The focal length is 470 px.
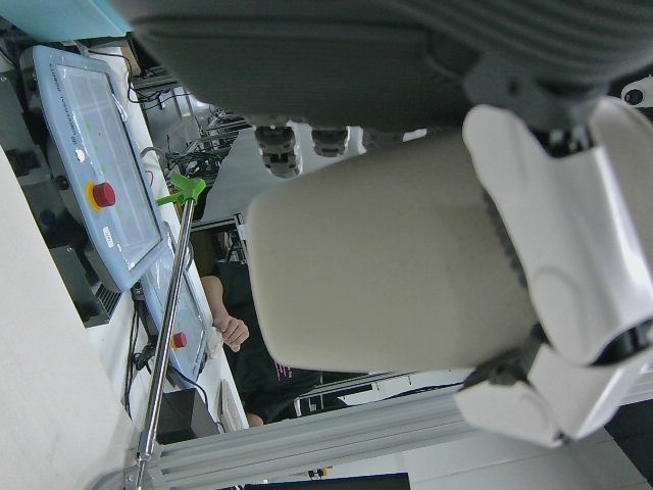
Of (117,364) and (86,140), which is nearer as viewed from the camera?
(86,140)

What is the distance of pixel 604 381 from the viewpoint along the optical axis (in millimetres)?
81

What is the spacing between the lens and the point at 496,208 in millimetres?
102

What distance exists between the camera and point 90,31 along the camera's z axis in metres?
0.567

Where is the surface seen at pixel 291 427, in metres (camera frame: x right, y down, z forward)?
(-0.045, 0.227, 0.581)

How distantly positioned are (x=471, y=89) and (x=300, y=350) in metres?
0.076

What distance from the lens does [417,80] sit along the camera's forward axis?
0.084m

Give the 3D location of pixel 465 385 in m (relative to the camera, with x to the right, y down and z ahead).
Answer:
(0.033, 0.034, 0.113)

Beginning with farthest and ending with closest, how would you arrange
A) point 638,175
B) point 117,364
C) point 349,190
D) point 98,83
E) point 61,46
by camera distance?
point 117,364 → point 98,83 → point 61,46 → point 349,190 → point 638,175

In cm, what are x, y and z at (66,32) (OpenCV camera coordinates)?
(-31.2, -25.2, 56.2)

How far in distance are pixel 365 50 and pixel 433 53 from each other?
0.011 metres

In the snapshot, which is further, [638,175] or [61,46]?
[61,46]

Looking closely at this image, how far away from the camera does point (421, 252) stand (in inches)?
4.14

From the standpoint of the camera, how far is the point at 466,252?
10.3 cm

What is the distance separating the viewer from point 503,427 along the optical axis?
10.6 cm

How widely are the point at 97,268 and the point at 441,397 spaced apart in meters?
0.450

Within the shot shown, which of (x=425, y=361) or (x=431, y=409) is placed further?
(x=431, y=409)

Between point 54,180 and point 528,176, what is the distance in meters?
0.586

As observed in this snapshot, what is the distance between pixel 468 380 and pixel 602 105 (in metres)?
0.068

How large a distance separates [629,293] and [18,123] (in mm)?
604

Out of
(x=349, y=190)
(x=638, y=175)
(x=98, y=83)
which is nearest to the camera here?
(x=638, y=175)

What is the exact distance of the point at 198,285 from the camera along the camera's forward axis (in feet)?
4.047

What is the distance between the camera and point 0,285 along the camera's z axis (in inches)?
15.65
